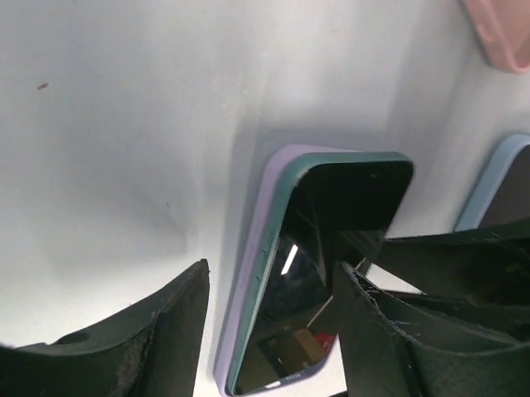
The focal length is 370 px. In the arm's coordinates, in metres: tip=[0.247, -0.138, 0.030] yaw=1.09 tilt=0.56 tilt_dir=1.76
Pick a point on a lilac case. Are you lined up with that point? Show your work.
Lilac case: pixel (248, 280)
Spot straight below the gripper: (255, 252)
Offset right in the image ≈ -0.001 m
Offset up in the image ≈ -0.019 m
Image right, in the arm's axes = (cos(yaw), sin(yaw)) = (cos(1.09), sin(1.09)) = (0.462, 0.887)
Image up, in the arm's axes = (-sin(yaw), cos(yaw)) = (-0.887, 0.462)
Move = offset right × image right + offset up × image up = -0.001 × (0.462, 0.887) + (-0.019) × (-0.887, 0.462) = (0.016, -0.010) m
Target = tip + move = (0.247, -0.138) + (0.016, -0.010) = (0.263, -0.148) m
Distance to move = √(0.016² + (-0.010)²) = 0.019 m
Lined up (within 0.02 m)? 0.019 < 0.02, so yes
